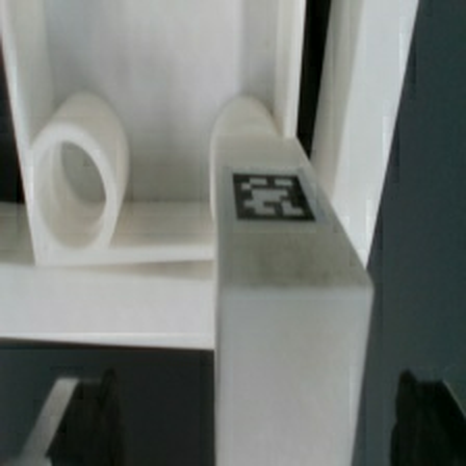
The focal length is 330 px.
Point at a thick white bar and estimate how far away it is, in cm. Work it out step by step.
Position in the image: (292, 292)
Opposite edges: (216, 283), (368, 280)
Size in the image = √((368 - 216)² + (283 - 280)²) = 152 px
True size ≈ 3.0 cm
Depth = focal length · true size / size in the image = 330 · 3.0 / 152 = 6.5 cm
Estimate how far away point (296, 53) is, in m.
0.120
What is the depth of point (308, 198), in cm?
8.9
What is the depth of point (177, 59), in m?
0.141
